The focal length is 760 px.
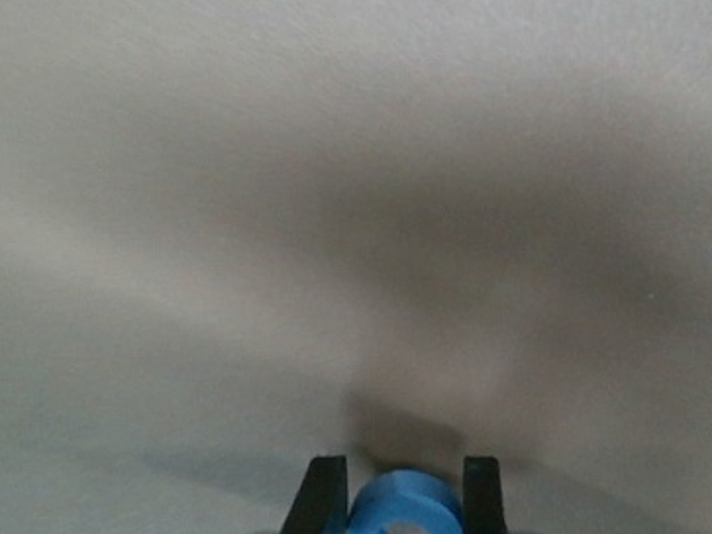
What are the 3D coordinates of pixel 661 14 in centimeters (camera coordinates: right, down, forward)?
(5.6, -4.6, 13.0)

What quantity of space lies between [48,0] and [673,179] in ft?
0.407

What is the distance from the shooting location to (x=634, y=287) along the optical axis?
14.8cm

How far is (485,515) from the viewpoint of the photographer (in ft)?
0.447

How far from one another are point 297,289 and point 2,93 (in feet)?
0.227

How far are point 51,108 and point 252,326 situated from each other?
59 mm

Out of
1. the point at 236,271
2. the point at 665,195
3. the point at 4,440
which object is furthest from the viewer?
the point at 4,440

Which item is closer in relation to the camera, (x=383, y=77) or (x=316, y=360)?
(x=383, y=77)

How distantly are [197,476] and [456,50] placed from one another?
0.110m

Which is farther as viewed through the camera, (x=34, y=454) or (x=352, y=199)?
(x=34, y=454)

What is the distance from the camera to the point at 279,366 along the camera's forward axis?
167 millimetres

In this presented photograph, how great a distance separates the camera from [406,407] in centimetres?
16.5

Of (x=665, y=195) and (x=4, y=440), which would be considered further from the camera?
(x=4, y=440)

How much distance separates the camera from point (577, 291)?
0.150m

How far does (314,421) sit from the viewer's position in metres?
0.170

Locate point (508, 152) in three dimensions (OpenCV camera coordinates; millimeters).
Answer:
(30, -22, 143)

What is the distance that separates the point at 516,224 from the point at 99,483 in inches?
4.42

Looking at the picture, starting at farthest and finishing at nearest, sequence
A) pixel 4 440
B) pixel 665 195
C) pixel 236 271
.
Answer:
pixel 4 440
pixel 236 271
pixel 665 195

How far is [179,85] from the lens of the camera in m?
0.150

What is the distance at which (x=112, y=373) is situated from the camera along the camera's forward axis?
17.4 cm

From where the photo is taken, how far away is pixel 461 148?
0.144m

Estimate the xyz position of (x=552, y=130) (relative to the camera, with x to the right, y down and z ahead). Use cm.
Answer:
(3.7, -2.6, 14.0)

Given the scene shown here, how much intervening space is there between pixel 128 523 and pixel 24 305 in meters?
0.056
